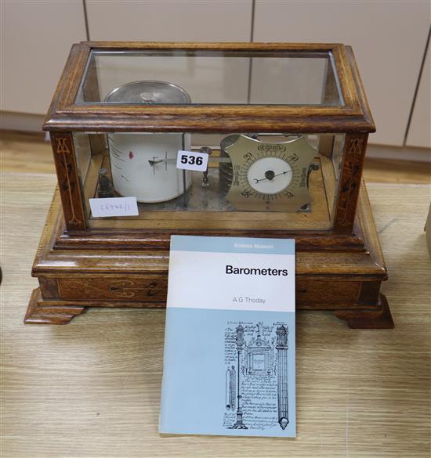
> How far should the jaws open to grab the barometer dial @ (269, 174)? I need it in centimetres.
8.6 centimetres
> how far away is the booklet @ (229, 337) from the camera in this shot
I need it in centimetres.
109.7 centimetres
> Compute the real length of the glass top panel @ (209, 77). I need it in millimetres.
291 millimetres
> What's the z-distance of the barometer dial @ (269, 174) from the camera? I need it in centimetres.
114.0 centimetres
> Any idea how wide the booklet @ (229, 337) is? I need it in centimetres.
13.9 centimetres
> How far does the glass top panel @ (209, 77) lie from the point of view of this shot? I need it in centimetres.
115.5 centimetres
